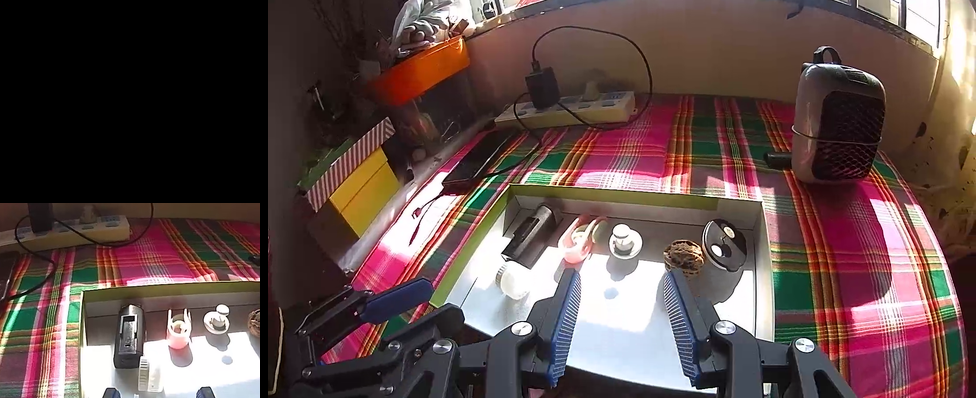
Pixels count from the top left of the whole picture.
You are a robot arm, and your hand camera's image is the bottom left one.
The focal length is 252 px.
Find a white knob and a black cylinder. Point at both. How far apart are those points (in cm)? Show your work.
White knob: pixel (218, 321), depth ≈ 24.3 cm
Black cylinder: pixel (130, 336), depth ≈ 21.7 cm
Offset in the image plane ≈ 8.4 cm
Depth offset = 24.3 - 21.7 = 2.6 cm
Straight-line distance = √(offset in the image plane² + depth offset²) = √(8.4² + 2.6²) = 8.8 cm
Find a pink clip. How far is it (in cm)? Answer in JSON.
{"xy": [179, 329], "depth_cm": 23.8}
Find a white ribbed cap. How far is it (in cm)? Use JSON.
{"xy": [149, 376], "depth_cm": 18.3}
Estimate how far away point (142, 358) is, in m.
0.191
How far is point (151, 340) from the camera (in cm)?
24.2
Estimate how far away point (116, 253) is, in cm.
37.9
